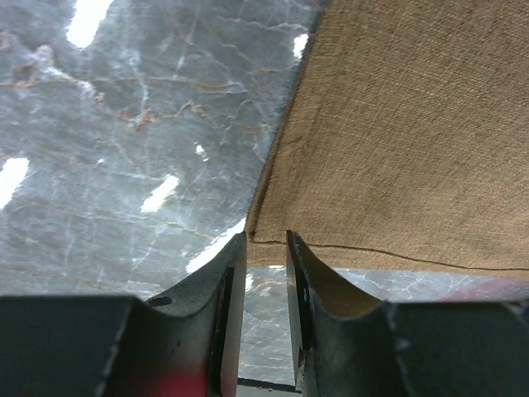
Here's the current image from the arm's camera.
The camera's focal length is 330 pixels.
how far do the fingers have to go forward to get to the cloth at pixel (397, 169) Approx. 0.022 m.
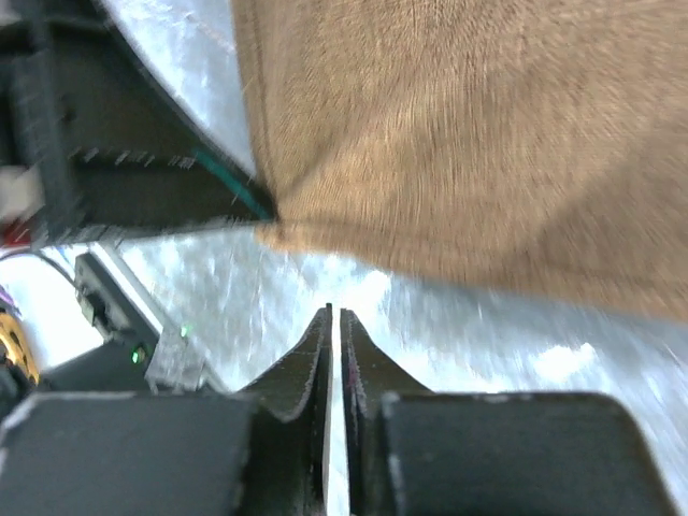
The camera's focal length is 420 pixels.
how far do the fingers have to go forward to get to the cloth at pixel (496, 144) Approx. 0.019 m.
